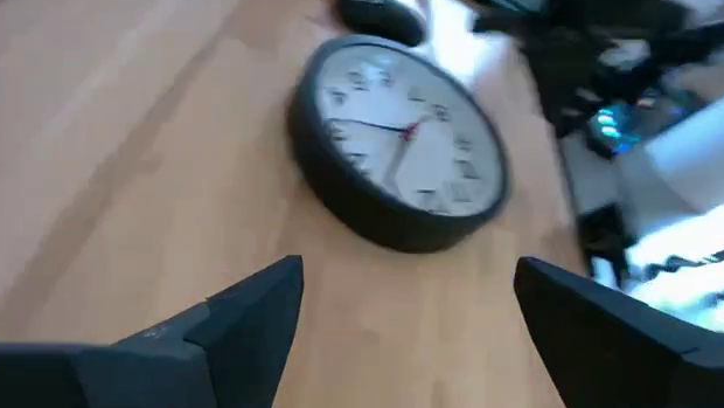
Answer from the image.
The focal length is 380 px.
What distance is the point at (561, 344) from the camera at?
7.5 centimeters from the camera.
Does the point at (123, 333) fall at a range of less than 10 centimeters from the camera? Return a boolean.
False
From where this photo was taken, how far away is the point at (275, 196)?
The camera is 25.2 centimeters from the point at (275, 196).
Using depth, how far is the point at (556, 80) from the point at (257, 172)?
I'd say 29.8 centimeters.
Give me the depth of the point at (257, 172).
I'd estimate 25.5 centimeters.
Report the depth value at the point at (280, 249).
Roughly 23.5 centimeters from the viewpoint.
